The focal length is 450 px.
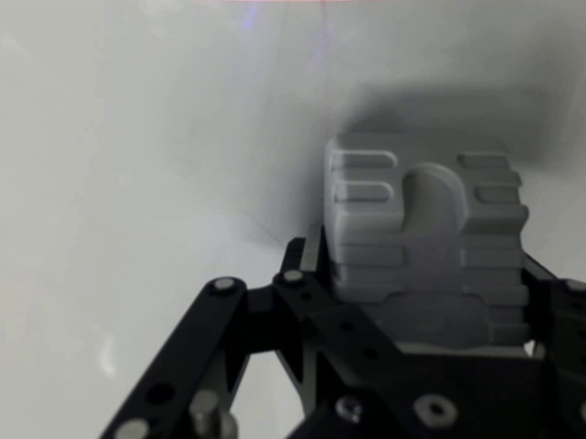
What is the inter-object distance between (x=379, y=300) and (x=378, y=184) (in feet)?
0.11

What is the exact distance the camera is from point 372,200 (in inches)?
5.11

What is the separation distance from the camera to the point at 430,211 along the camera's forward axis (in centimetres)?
13.2

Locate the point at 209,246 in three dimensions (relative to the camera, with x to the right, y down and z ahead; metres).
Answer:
(-0.033, 0.010, 0.176)

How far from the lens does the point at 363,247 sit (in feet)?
0.43

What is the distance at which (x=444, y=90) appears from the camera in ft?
0.52

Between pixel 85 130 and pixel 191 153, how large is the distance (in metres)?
0.04

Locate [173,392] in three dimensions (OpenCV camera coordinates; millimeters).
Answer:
(-25, 36, 92)

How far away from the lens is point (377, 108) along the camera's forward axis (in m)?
0.16

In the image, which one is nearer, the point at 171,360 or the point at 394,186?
the point at 171,360

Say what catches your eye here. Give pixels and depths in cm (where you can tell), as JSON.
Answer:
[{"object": "glossy whiteboard", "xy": [68, 244]}, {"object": "ridged grey duster", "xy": [429, 238], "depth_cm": 13.1}]

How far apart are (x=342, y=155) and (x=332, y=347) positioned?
2.57 inches

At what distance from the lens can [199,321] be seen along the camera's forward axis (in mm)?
111

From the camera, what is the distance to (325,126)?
0.529ft

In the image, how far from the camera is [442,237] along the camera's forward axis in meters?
0.13

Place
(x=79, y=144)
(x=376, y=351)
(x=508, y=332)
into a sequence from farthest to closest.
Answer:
(x=79, y=144) → (x=508, y=332) → (x=376, y=351)

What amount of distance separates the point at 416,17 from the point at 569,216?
0.333 feet

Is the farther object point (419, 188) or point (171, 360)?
point (419, 188)
